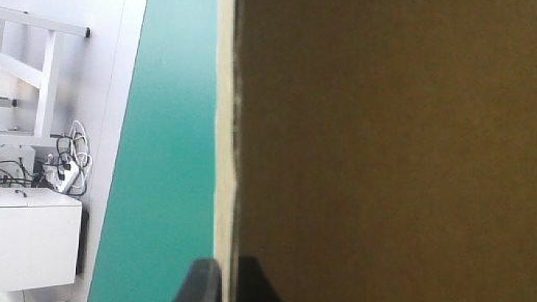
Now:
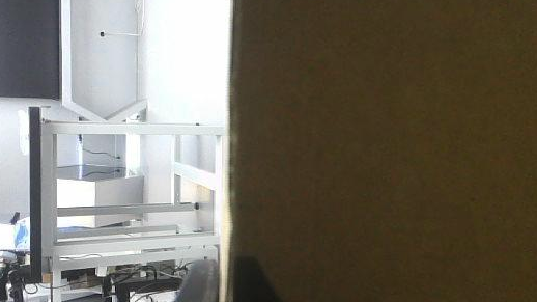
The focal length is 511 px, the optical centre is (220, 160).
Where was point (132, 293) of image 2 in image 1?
out of view
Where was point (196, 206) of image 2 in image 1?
[14, 102]
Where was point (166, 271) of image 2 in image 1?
out of view
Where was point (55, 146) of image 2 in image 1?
out of view
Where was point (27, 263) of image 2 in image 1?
out of view
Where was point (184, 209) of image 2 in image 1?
out of view
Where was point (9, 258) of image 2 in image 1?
out of view
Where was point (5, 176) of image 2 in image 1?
out of view
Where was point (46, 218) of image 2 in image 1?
out of view
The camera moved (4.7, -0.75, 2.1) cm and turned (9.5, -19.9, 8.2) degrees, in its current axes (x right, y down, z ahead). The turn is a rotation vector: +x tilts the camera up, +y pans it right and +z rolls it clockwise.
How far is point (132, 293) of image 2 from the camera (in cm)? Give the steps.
Match in image 1: out of view, so can't triangulate
Depth by eye ≈ 251.1 cm
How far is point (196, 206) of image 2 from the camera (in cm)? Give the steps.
Match in image 1: (14, 102)
Lens distortion: small
With the camera's turn undone = (14, 102) rotated by (-9.5, 19.9, -8.2) degrees = (202, 204)
Shift in x = 202 − 196 = 6 px, too small to triangulate
Depth by eye ≈ 336.8 cm
